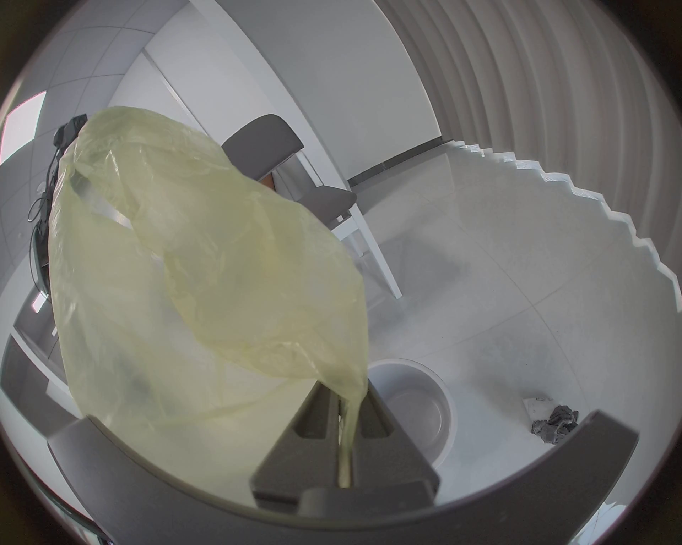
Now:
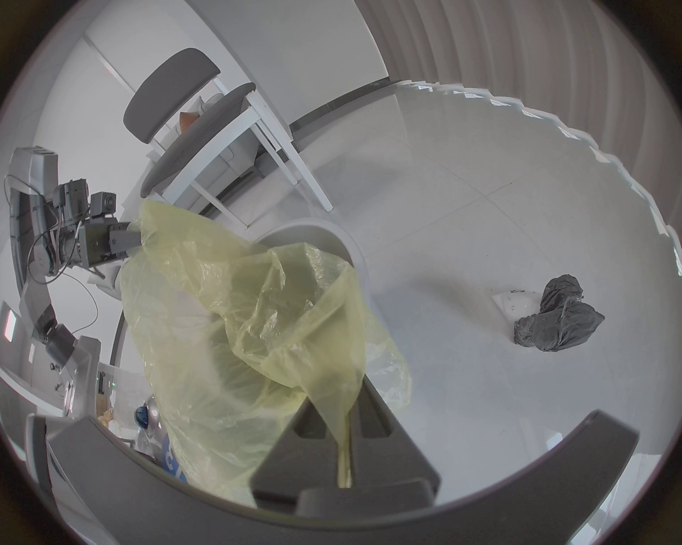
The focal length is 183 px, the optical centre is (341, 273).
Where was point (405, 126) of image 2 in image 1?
[464, 208]
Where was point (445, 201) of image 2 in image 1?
[500, 308]
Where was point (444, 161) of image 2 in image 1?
[502, 261]
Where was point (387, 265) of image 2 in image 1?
[448, 364]
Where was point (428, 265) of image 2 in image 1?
[481, 369]
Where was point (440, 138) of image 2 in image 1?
[498, 229]
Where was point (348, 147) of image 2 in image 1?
[411, 225]
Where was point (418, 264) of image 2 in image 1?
[473, 367]
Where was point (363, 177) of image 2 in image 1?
[429, 266]
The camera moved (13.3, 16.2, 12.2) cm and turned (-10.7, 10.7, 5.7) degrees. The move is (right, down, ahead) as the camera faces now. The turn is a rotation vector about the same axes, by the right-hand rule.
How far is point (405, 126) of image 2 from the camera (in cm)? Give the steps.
Match in image 1: (464, 208)
Lens distortion: too large to triangulate
Estimated depth ≈ 72.1 cm
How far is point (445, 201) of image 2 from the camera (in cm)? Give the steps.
Match in image 1: (500, 308)
Lens distortion: too large to triangulate
Estimated depth ≈ 43.1 cm
